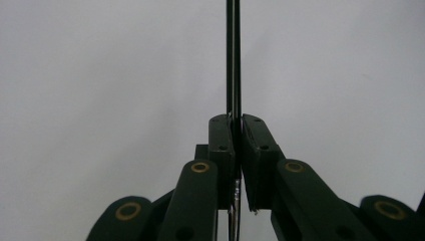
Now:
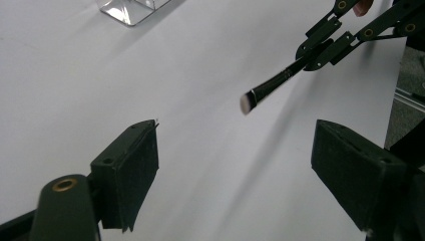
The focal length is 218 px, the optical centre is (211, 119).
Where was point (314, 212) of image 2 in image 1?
[373, 141]
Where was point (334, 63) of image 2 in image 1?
moved
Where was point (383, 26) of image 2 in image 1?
moved
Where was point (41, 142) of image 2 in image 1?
[86, 51]
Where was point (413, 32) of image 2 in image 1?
moved
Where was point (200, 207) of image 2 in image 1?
hidden
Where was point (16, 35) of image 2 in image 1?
out of view
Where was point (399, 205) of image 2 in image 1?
on the gripper
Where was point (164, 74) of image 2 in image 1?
out of view
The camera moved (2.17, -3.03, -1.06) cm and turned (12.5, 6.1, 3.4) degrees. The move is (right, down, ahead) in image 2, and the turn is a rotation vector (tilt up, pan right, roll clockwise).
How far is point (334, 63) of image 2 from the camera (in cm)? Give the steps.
Same point in image 1: it moved, so can't triangulate
Depth: about 17.1 cm
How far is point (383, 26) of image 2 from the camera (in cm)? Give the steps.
Same point in image 1: it moved, so can't triangulate
Depth: about 15.0 cm
